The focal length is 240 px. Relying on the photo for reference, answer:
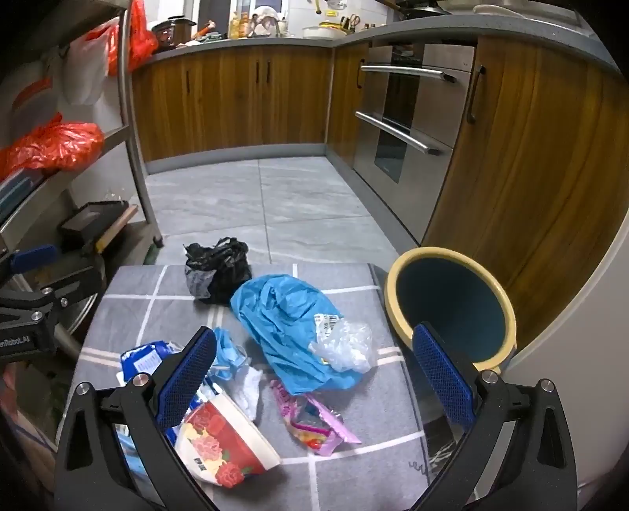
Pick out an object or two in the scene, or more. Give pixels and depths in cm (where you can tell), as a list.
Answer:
- blue plastic bag [287, 322]
- pink snack wrapper [311, 419]: 21.4 cm
- yellow-rimmed bin [450, 307]: 46.5 cm
- black bag [220, 269]: 31.4 cm
- grey checked mat [354, 417]: 23.7 cm
- red flowered paper cup [224, 444]: 15.1 cm

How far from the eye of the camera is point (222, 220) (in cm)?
89.7

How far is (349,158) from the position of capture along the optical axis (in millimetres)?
1112

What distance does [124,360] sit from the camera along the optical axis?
7.89 inches

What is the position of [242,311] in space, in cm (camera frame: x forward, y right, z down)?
(25.0, -7.7, 5.5)

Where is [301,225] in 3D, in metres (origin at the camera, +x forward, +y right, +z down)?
(0.899, -0.048, -0.128)

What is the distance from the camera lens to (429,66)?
0.442 m

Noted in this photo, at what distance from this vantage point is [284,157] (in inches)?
56.80

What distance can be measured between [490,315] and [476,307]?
0.042 meters

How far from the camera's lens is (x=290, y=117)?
4.125 feet

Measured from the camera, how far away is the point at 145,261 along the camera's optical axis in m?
0.687

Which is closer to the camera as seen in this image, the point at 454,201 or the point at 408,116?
the point at 454,201

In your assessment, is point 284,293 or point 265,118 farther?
point 265,118

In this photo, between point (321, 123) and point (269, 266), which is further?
point (321, 123)

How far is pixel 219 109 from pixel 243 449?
4.864ft

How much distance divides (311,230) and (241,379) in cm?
68.5

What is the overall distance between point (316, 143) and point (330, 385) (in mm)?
1480

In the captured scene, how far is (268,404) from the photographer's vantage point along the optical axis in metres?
0.244
